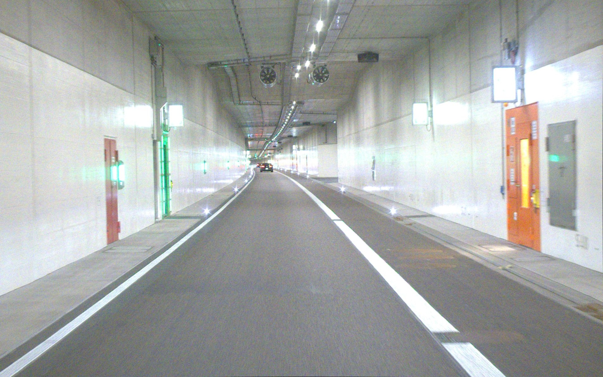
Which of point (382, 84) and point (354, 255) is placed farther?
point (382, 84)

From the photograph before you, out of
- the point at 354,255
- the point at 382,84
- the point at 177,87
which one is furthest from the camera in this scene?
the point at 382,84

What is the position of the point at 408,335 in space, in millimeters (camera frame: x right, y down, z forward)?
(986, 1357, 9770)

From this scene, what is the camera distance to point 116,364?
324 inches

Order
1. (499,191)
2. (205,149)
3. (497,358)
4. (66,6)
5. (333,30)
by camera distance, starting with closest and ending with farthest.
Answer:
1. (497,358)
2. (66,6)
3. (499,191)
4. (333,30)
5. (205,149)

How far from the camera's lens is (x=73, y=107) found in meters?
16.1

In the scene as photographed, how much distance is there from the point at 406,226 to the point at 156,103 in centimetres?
674

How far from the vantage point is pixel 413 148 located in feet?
121

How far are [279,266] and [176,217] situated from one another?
13.1 meters

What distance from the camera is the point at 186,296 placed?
12.6 m

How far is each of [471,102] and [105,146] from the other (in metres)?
9.77

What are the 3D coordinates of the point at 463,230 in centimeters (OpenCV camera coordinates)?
(359, 100, 2363)

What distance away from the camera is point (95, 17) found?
59.9 feet

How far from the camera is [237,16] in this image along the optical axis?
2506 centimetres

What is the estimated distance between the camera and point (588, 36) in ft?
49.9

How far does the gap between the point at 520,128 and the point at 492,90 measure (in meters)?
2.80

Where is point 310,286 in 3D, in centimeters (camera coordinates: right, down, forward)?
(14, 128, 1373)

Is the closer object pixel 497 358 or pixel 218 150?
pixel 497 358

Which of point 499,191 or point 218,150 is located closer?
point 499,191

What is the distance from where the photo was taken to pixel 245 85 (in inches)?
2233

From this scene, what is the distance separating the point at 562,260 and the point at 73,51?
26.4ft

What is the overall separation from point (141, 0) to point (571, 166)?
1009cm

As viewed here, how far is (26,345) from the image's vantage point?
902cm
